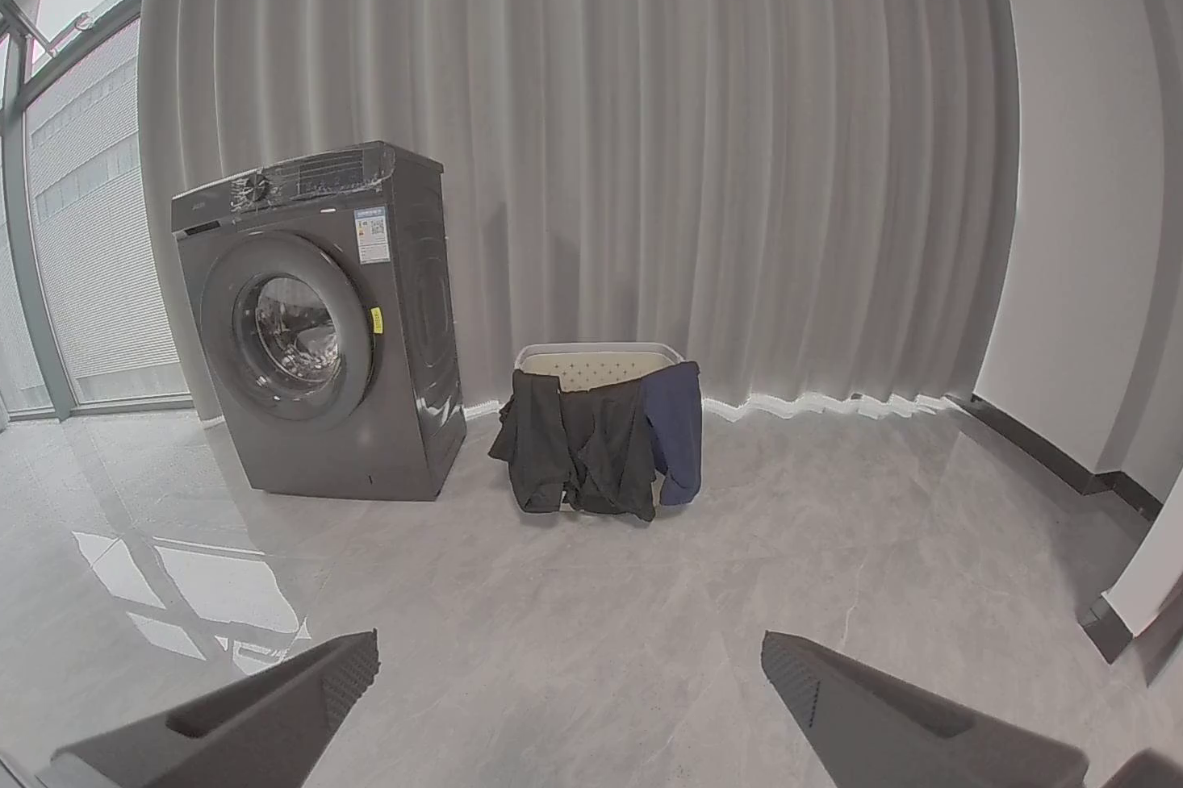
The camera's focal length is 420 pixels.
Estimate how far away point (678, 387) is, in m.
0.825
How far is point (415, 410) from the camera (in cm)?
92.2
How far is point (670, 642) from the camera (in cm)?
67.3
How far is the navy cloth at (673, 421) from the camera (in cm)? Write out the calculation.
Actual span ≈ 29.2 cm
Edge pixels: (669, 367), (680, 504)
Span in the image = sqrt((680 - 669)^2 + (504 - 367)^2) = 137 px
Depth = focal length * actual span / span in the image = 420 * 29.2 / 137 = 89.5 cm
